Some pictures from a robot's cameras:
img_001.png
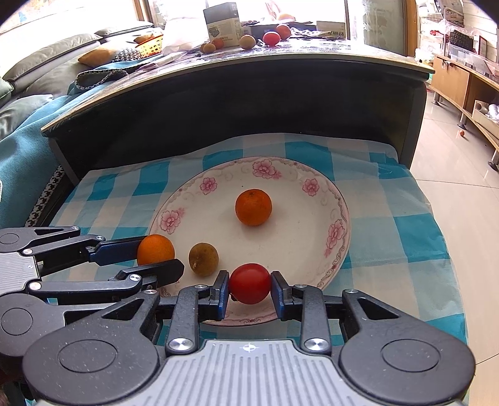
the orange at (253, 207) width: 3.5 centimeters
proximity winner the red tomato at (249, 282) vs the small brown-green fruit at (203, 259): the red tomato
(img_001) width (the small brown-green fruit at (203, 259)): 2.7 centimeters
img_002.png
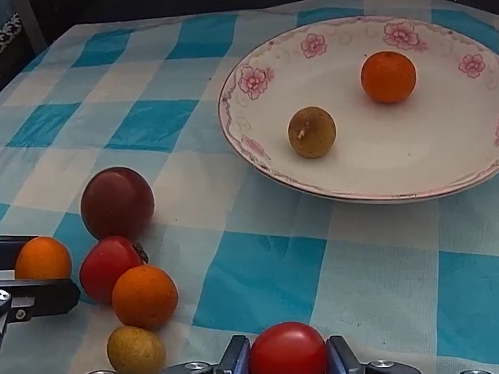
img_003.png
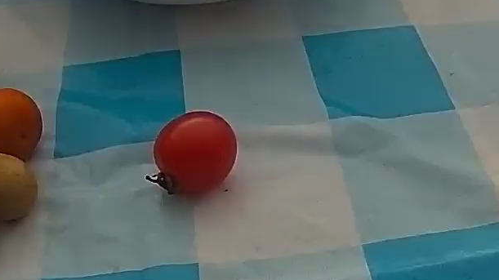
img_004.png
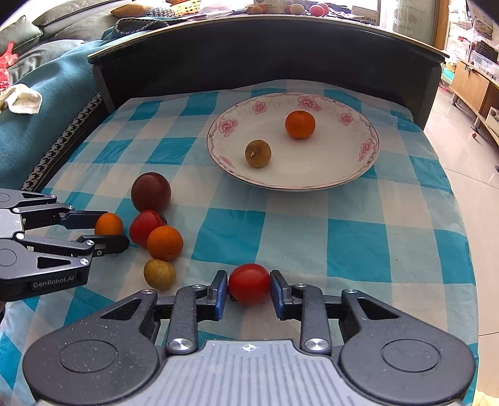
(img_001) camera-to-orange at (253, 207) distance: 21.3 centimeters
